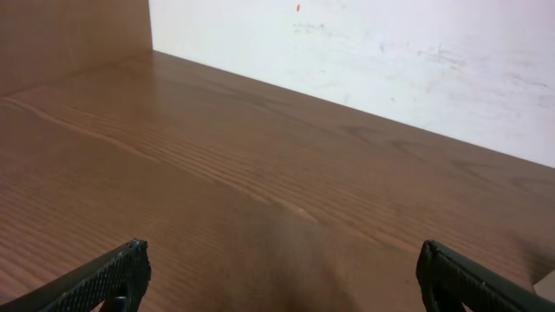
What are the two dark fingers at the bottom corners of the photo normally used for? gripping objects
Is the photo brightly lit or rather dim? The photo is rather dim, with soft, muted light.
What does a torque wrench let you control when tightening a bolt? how much torque is applied
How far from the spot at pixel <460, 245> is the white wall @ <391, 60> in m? 0.349 meters
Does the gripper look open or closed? The gripper looks open, with its two dark fingers far apart at the bottom corners.
